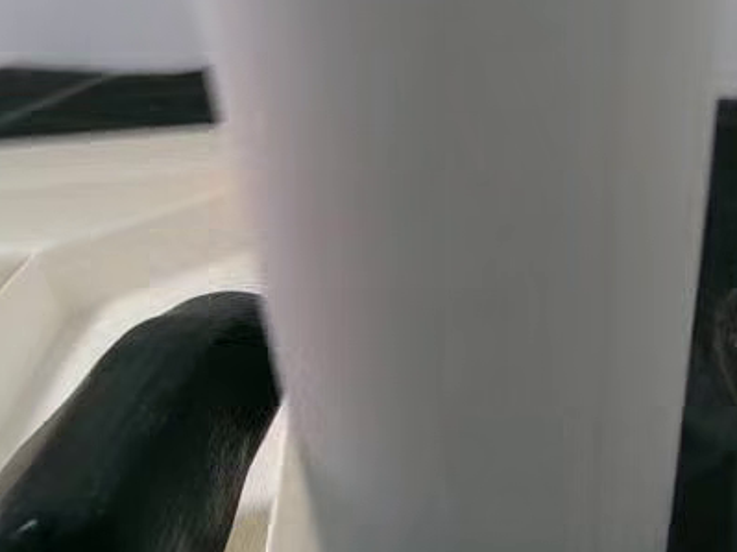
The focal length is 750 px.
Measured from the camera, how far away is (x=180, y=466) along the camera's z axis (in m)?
0.07

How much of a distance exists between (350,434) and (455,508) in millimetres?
12

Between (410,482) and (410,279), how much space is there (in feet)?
0.07

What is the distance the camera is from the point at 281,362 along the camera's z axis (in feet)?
0.25

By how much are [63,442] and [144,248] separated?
0.30 metres

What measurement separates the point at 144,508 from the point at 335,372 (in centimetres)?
1.9

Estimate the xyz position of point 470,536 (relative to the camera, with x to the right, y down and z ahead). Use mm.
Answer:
(9, 24, 69)

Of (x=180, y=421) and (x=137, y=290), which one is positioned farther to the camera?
(x=137, y=290)

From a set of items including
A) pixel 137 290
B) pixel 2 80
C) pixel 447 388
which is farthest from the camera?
pixel 2 80

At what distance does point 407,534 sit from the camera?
0.07 metres

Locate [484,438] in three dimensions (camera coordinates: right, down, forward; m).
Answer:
(0.010, 0.014, 0.064)

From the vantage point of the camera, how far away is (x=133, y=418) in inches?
2.67

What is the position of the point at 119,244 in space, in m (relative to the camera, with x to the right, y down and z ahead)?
(-0.113, -0.015, 0.354)

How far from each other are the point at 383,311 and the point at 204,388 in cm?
2.3

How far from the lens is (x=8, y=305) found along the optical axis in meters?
0.33

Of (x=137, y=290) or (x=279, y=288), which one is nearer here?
(x=279, y=288)

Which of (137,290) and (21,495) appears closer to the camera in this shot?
(21,495)

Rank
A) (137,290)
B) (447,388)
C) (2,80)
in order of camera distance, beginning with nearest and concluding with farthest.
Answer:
(447,388)
(137,290)
(2,80)

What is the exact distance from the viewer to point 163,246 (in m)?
0.36

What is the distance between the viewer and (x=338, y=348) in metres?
0.07

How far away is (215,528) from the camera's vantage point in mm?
74

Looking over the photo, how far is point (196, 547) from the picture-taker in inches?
2.79
